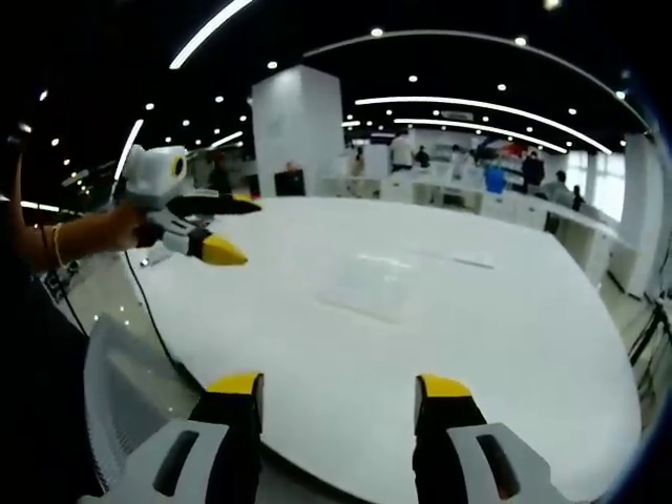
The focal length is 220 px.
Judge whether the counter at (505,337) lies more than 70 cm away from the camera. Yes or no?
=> No.
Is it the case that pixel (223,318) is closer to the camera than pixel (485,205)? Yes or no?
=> Yes.
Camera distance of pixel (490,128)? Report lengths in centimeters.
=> About 385.4 cm.
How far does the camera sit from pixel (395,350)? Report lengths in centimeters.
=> About 31.2 cm.
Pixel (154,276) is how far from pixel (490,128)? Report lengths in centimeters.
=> About 672.5 cm.
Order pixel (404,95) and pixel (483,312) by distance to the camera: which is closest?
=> Pixel (483,312).
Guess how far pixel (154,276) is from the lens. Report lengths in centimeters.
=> About 56.3 cm.
